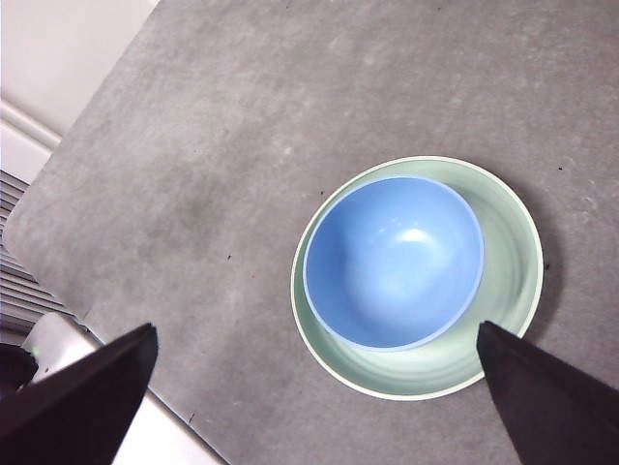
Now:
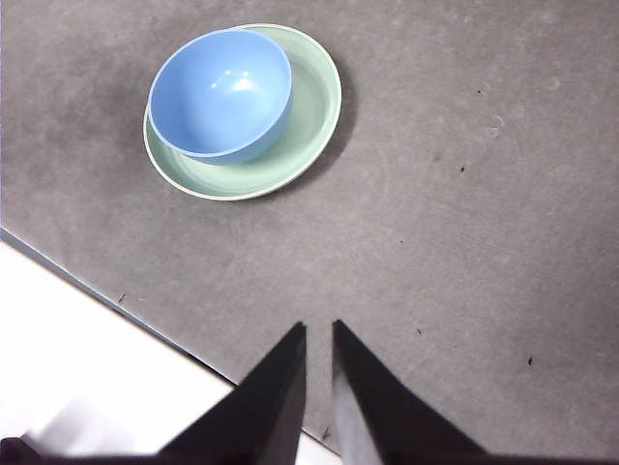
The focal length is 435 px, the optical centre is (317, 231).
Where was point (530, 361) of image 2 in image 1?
out of view
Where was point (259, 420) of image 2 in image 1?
on the gripper
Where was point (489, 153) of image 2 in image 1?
[582, 244]
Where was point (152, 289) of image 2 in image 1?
[217, 409]
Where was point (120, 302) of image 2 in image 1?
[190, 421]
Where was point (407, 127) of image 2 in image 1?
hidden
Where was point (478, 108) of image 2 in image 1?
[561, 189]
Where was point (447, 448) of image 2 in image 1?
on the gripper
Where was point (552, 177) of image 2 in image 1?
out of view
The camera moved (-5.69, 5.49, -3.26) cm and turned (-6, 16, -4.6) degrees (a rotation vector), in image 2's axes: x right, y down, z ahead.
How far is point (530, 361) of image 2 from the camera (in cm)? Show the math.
Same point in image 1: out of view, so can't triangulate
Estimated depth ≈ 32.5 cm
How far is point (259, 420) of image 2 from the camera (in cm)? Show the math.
Same point in image 1: it moves with the camera, so can't triangulate
Estimated depth ≈ 7.5 cm
